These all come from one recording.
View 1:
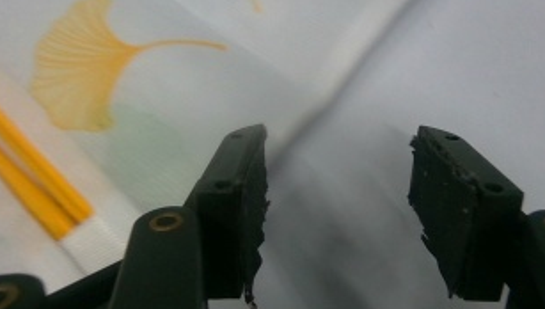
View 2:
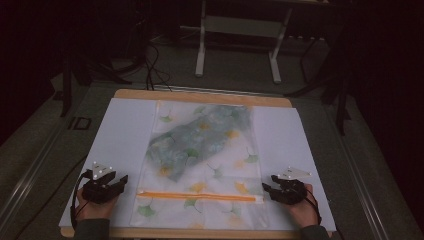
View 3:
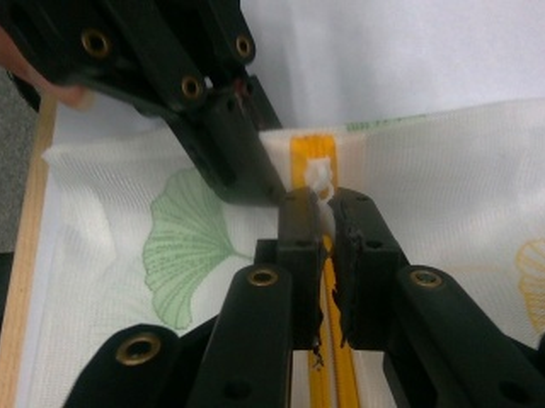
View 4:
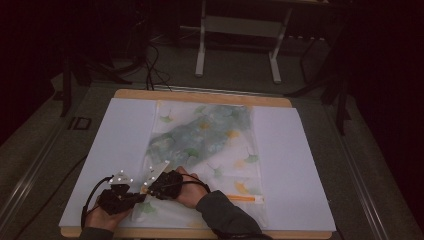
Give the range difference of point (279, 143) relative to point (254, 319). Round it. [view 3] Compared with point (254, 319), point (279, 143) is farther from the lens by 0.04 meters.
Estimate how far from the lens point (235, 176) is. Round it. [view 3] Measured from the camera, point (235, 176) is 0.11 meters away.
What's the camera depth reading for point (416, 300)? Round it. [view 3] The distance between the camera and point (416, 300) comes out to 0.06 meters.
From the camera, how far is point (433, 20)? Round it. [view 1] Looking through the camera, point (433, 20) is about 0.15 meters away.
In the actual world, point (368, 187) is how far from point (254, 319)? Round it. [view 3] The direct distance between point (368, 187) and point (254, 319) works out to 0.07 meters.
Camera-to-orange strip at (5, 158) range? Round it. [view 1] From the lens, the orange strip at (5, 158) is about 0.13 meters away.
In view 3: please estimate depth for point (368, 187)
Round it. The estimated depth of point (368, 187) from the camera is 0.11 meters.
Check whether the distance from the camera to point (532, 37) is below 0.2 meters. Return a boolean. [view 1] True
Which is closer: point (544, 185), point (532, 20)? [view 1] In the depth comparison of point (544, 185) and point (532, 20), the closer one is point (544, 185).
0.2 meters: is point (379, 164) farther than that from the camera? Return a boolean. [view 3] False
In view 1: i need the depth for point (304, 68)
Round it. In camera coordinates, point (304, 68) has a depth of 0.14 meters.
